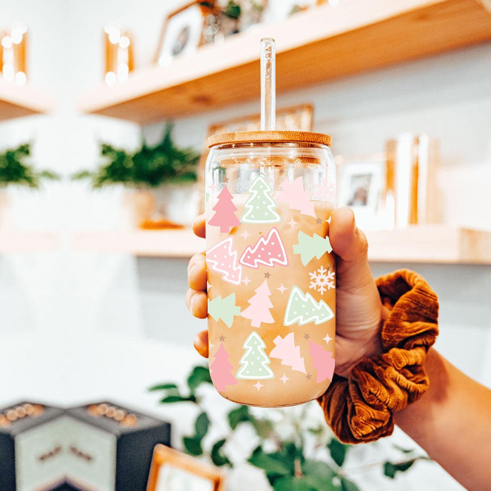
From the camera's viewpoint, the farther of the brown velvet scrunchie and the bamboo lid is the brown velvet scrunchie.
The depth at the glass straw is 0.41 m.
Between the point at (346, 338) and the glass tumbler, the one lying at greater depth is the point at (346, 338).
The distance of the brown velvet scrunchie seen at (390, 368) from the glass straw seen at (268, 84) is about 0.19 m.
The photo places the point at (311, 350) at a depth of 0.41 m.
The photo places the point at (321, 192) at a depth of 0.41 m.
The estimated depth of the point at (276, 205) from the camera is 0.39 m.
